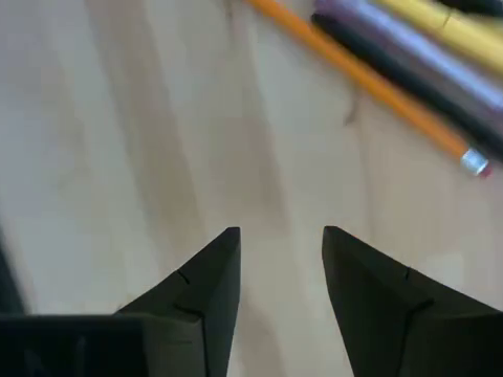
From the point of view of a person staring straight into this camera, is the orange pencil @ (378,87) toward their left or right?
left
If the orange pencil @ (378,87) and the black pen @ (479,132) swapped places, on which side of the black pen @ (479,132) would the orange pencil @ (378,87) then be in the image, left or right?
right
